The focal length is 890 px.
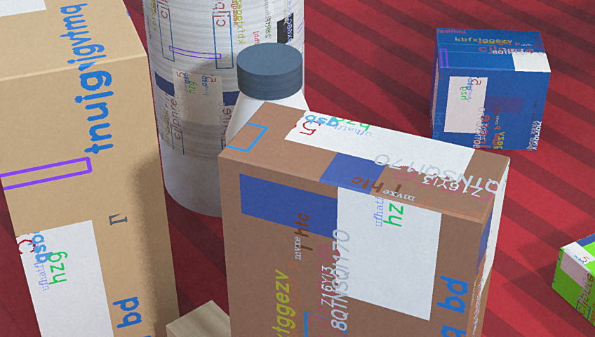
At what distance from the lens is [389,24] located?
2.355 ft

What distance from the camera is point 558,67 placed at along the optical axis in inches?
26.00

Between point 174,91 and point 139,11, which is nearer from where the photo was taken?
point 174,91

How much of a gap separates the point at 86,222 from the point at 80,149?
0.125 feet

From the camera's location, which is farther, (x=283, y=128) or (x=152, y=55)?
(x=152, y=55)

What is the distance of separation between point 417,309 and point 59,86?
6.39 inches

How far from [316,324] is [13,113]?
0.143 m

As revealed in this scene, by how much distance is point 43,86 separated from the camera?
1.130 ft

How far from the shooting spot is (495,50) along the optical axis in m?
0.559

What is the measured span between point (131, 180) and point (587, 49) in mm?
430

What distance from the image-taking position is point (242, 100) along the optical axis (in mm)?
407

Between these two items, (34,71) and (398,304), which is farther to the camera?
(34,71)

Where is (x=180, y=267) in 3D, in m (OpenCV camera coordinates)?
(-0.064, 0.055, 0.488)

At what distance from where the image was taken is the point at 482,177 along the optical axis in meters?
0.285

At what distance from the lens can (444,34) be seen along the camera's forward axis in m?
0.577

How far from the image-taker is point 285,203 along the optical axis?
29.6 centimetres

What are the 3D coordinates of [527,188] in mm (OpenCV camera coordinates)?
(140, 12, 543)

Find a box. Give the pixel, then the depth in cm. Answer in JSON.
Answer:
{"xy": [488, 88], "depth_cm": 54.9}
